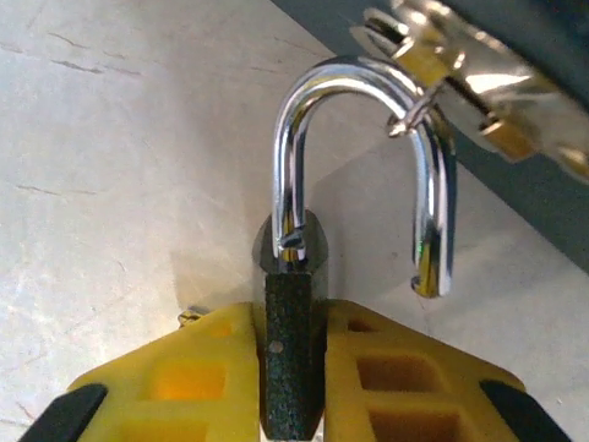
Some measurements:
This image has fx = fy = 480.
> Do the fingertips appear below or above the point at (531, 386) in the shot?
Above.
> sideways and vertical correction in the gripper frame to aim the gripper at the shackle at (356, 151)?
1.4 cm to the right; 2.8 cm up.
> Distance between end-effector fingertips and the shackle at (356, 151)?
Approx. 3.8 cm.
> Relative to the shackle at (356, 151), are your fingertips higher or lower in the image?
Lower.
